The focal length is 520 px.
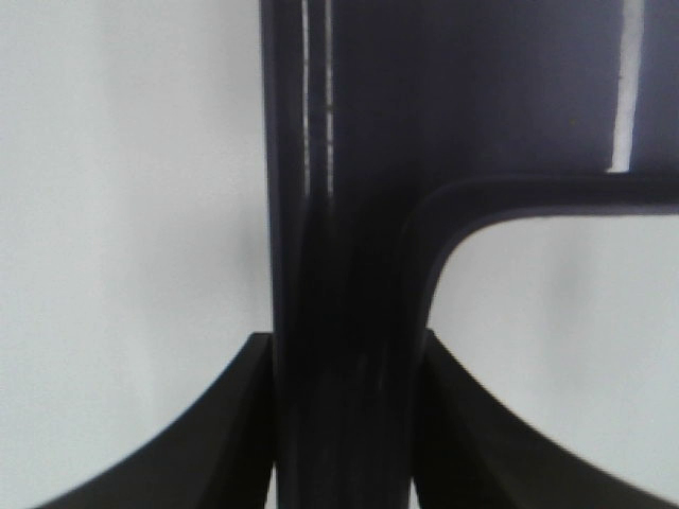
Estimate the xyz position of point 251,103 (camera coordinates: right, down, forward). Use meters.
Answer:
(-0.028, -0.042, 0.174)

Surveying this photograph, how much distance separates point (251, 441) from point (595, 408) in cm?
17.4

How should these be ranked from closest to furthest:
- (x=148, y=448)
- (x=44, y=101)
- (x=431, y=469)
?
1. (x=148, y=448)
2. (x=431, y=469)
3. (x=44, y=101)

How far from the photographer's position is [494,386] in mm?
205

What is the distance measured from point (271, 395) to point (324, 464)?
0.031 metres

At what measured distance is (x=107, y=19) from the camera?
164 millimetres

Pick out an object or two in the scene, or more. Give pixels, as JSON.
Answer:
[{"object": "dustpan handle", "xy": [340, 190]}]

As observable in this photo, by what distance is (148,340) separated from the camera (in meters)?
0.189

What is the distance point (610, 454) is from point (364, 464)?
145mm

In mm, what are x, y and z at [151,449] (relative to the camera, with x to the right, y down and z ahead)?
(-26, 30, 73)

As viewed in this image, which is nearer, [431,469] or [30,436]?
[431,469]

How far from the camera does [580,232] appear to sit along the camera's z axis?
0.195 metres

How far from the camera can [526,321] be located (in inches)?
7.89

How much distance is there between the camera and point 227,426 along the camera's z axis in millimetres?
79

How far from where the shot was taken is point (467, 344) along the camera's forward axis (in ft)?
0.657

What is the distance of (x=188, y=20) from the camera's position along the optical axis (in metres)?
0.167

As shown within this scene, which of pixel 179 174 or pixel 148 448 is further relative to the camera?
pixel 179 174

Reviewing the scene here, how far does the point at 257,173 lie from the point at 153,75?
0.045 meters
